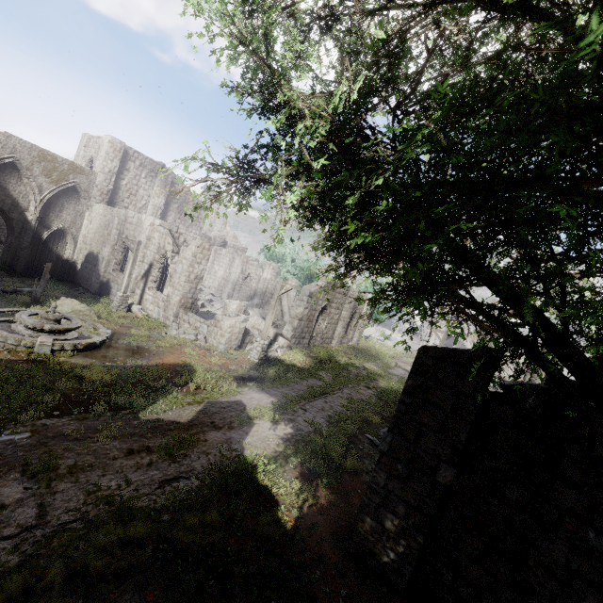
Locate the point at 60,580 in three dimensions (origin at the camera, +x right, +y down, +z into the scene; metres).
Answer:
(-3.33, 3.87, 4.17)

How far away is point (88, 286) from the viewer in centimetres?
2573

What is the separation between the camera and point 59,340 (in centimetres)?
1123

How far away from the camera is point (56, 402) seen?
26.5ft

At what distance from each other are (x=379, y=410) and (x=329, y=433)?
5.39 meters

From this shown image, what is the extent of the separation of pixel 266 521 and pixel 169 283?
55.8ft

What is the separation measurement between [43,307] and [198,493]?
1451 cm

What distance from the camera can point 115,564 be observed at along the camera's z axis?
4680 millimetres

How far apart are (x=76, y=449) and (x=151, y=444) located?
154 cm

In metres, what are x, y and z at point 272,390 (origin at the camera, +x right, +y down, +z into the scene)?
(-1.26, 3.90, 13.20)

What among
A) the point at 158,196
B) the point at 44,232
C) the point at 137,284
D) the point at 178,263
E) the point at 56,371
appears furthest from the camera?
the point at 158,196

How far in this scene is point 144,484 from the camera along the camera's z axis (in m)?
6.33

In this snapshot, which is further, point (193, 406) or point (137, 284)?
point (137, 284)

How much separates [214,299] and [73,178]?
15.3 metres

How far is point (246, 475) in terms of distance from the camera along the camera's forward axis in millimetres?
7176

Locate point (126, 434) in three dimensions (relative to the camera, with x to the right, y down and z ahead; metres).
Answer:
(-4.44, 3.39, 7.66)

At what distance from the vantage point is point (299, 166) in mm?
2752

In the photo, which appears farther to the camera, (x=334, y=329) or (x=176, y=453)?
(x=334, y=329)

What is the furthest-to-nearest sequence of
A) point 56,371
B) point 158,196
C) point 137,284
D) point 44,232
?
1. point 158,196
2. point 44,232
3. point 137,284
4. point 56,371

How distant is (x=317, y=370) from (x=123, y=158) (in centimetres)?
2630

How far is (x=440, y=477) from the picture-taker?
5605 millimetres

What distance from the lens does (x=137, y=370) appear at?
11133 mm

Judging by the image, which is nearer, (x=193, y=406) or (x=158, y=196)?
(x=193, y=406)
